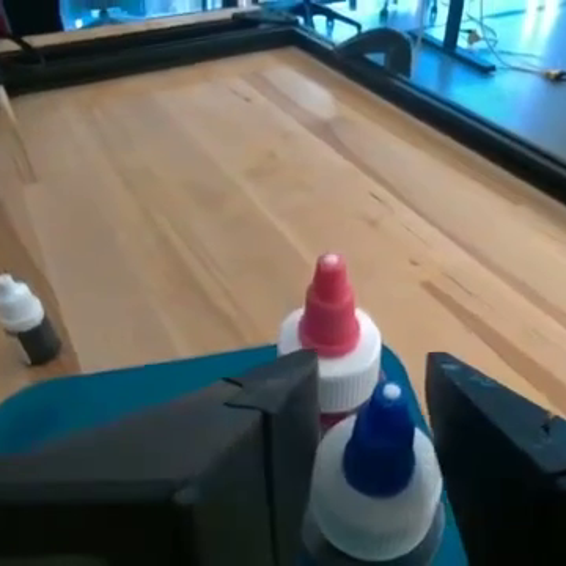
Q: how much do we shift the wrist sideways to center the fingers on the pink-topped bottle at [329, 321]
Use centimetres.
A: 1.1 centimetres to the left
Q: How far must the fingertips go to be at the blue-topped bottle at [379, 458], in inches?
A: around 1.0 inches
